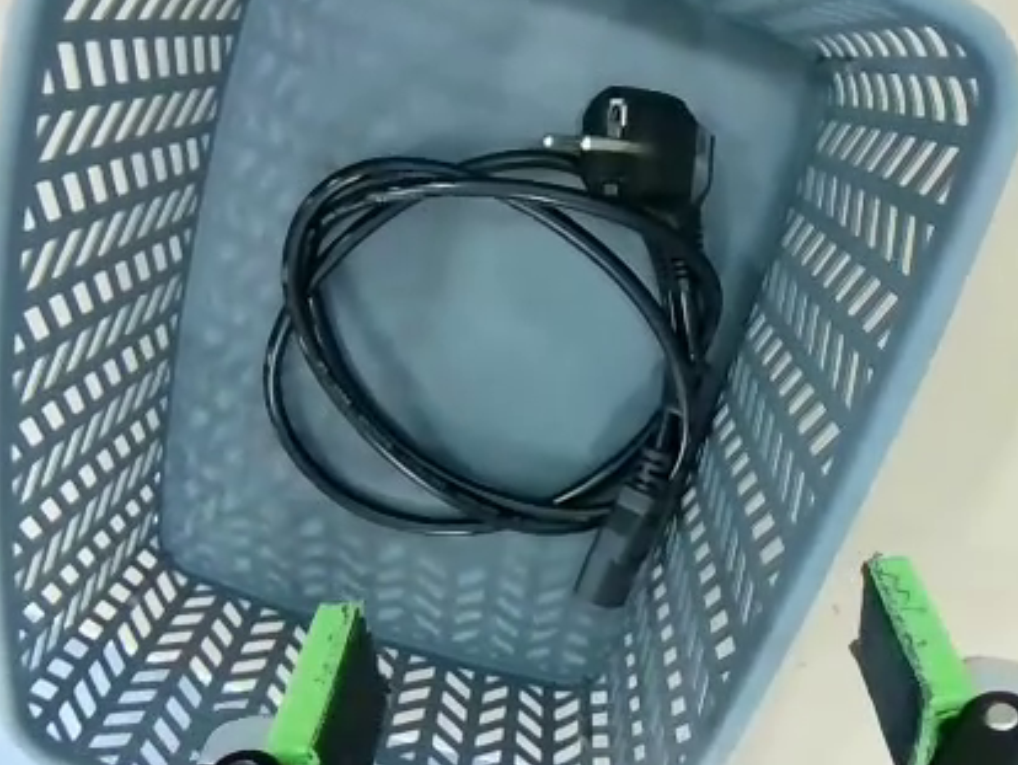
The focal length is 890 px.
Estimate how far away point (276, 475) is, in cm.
33.3
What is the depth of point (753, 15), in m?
0.262
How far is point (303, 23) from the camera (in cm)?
27.8
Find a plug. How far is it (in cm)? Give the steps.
Position in the image: (643, 143)
Opposite edges: (593, 101), (691, 205)
Size in pixels = sqrt((691 - 593)**2 + (205 - 101)**2) = 143 px
True size ~ 4.4 cm
Distance from the camera = focal length * true size / size in pixels = 890 * 4.4 / 143 = 27.4 cm
